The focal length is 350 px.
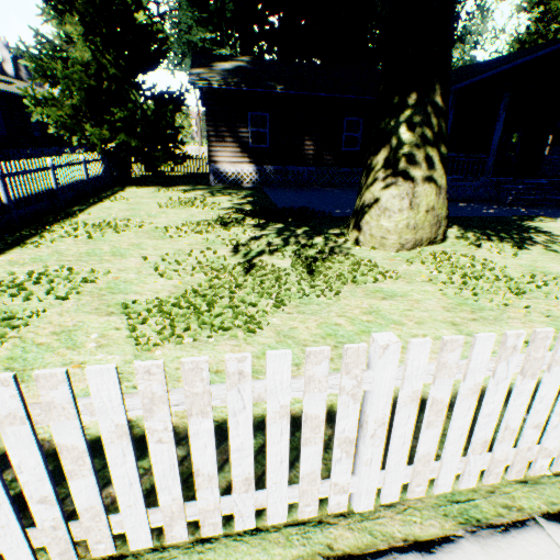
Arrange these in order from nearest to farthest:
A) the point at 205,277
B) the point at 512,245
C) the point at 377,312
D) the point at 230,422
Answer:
the point at 230,422, the point at 377,312, the point at 205,277, the point at 512,245

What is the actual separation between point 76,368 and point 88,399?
2.45m

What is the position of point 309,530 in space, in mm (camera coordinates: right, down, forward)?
(177, 1506, 2023)

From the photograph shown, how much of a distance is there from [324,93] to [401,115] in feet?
34.8

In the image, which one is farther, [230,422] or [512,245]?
[512,245]

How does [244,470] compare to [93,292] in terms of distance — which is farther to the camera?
[93,292]

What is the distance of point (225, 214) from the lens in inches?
457

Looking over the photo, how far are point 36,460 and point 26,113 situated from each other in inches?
1352

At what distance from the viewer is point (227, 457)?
2.66m

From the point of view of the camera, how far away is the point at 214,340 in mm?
4268

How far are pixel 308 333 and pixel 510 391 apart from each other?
2293 mm

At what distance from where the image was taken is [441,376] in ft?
6.17

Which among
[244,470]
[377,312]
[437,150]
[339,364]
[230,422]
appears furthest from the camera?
[437,150]

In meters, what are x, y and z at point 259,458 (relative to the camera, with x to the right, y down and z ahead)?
(-0.15, 1.37, 2.64)

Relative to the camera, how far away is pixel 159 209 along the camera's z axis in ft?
40.5

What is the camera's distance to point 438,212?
332 inches

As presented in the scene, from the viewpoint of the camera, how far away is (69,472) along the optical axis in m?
1.72

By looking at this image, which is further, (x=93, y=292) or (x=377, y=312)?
(x=93, y=292)

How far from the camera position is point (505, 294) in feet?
18.7

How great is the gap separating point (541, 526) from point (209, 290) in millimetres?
4706

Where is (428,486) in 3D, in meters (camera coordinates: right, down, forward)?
(1.07, 1.49, 2.38)

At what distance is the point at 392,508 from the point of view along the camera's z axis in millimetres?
2175

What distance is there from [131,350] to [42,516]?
7.71 feet
